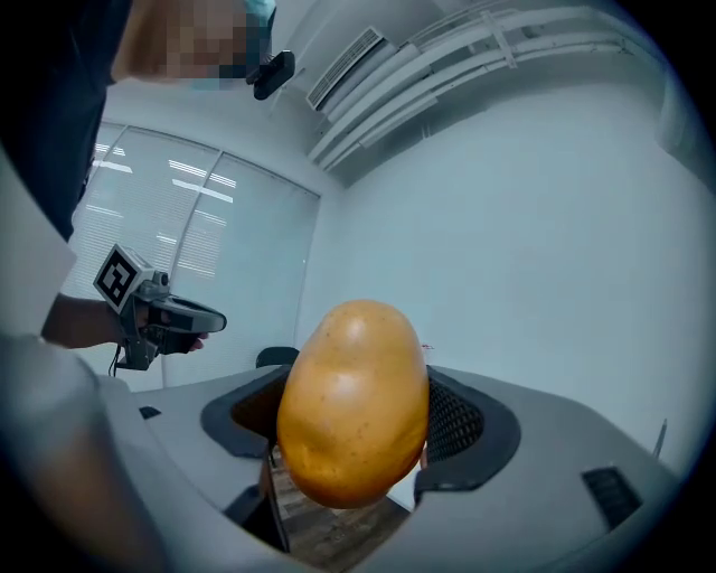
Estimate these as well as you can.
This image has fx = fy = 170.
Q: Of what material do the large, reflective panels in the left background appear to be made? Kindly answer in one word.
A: Glass
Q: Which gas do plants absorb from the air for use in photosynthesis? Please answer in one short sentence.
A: Plants absorb carbon dioxide for photosynthesis.
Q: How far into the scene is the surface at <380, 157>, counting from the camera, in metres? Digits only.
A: 1.68
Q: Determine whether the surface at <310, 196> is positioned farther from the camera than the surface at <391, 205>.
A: Yes.
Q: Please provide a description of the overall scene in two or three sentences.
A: A smooth, yellowish-brown object resembling a potato is held between the dark, textured jaws of a gripper in a room with pale walls. On the left, a person whose face is pixelated holds a second hand-held device. Large window-like panels and ceiling fixtures are visible in the background.
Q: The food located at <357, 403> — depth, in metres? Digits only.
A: 0.06
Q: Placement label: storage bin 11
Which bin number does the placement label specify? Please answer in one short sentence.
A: The placement label specifies bin number 11.
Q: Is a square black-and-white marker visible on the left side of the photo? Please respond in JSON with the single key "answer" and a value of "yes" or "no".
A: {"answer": "yes"}
